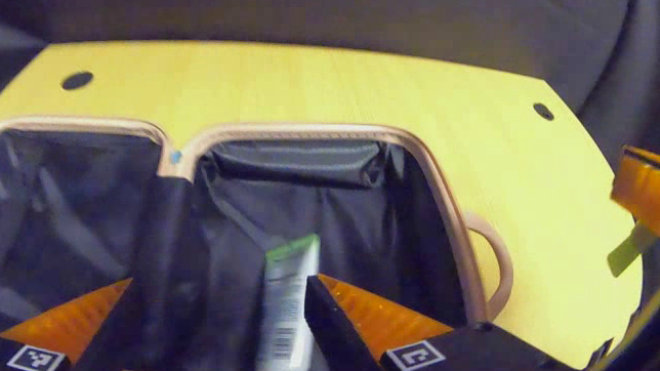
Prompt: The spot at pixel 342,233 and the spot at pixel 108,210: which of them is farther from the lens?
Response: The spot at pixel 342,233 is deeper.

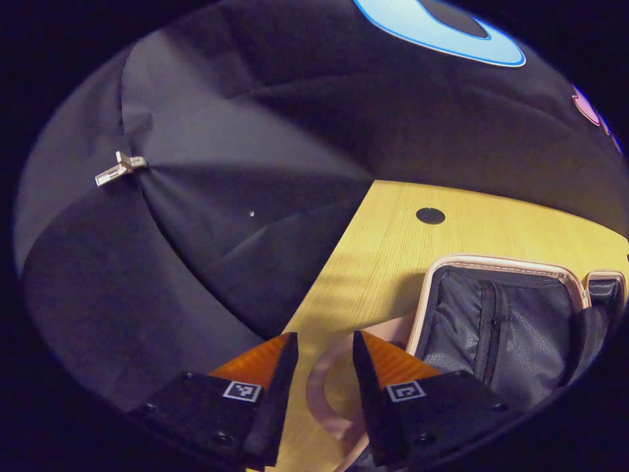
Prompt: The spot at pixel 344,333 and the spot at pixel 259,360: which of them is farther from the lens?
Response: The spot at pixel 344,333 is deeper.

